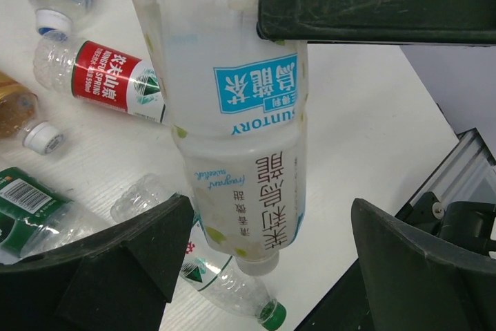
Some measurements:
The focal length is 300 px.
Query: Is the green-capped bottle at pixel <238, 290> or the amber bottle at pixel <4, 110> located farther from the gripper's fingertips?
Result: amber bottle
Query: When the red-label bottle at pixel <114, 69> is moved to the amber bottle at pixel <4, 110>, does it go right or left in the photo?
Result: left
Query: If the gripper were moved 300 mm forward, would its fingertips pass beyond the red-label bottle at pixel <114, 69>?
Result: Yes
